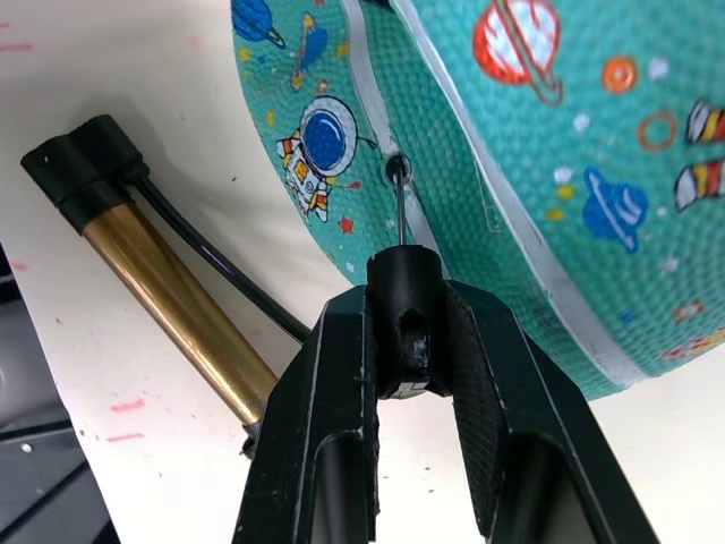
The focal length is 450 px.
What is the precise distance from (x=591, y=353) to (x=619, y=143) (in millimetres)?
45

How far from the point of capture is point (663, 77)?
0.068 metres

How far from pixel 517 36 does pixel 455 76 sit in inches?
0.44

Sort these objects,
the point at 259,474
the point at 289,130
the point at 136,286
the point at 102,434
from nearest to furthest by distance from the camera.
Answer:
the point at 259,474 → the point at 289,130 → the point at 136,286 → the point at 102,434

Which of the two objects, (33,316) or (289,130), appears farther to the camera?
(33,316)

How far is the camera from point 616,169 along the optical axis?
75 millimetres

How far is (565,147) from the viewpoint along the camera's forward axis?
0.076m

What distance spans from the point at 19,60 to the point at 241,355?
0.178 meters

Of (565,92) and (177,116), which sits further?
(177,116)

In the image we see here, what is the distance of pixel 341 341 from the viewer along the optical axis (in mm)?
75

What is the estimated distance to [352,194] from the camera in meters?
0.125

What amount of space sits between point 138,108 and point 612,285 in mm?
222

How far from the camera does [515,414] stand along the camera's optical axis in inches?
2.44

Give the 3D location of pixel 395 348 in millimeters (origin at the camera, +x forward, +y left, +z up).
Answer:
(88, -7, -15)

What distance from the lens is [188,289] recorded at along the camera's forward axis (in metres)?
0.215

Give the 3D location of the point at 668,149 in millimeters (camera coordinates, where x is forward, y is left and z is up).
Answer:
(72, -50, 20)

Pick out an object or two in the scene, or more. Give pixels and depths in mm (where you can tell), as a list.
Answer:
- needle (401, 214)
- pump (180, 306): 212 mm

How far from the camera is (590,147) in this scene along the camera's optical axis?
0.245 ft
